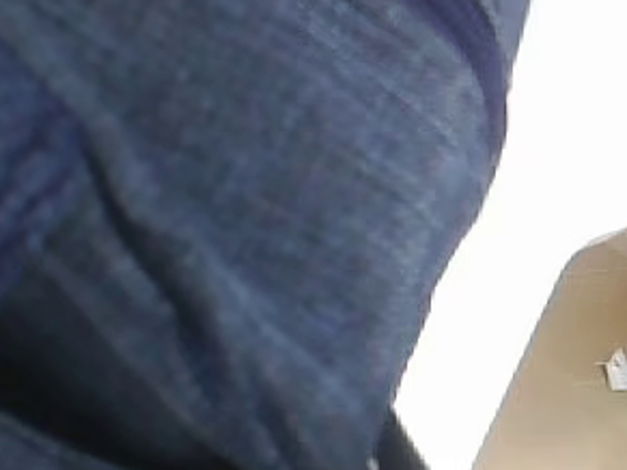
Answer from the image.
What's the camera's distance to pixel x=552, y=156? Give it in cm. A rough figure will do. 24 centimetres.
Distance, pixel x=552, y=156 to pixel x=541, y=270? Give it in cm. A rough figure will do. 3 centimetres.
hey which is further back, pixel x=541, y=270 or pixel x=401, y=455 Pixel x=541, y=270.
Tell me the distance from the viewpoint to pixel x=544, y=281. Give it in cm. A rough figure will do. 23 centimetres.
